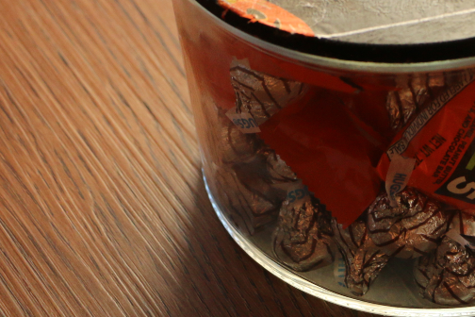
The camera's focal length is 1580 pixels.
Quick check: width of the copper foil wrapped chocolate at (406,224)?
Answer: roughly 1.0 in
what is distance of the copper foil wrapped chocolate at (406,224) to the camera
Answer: roughly 18.5 in
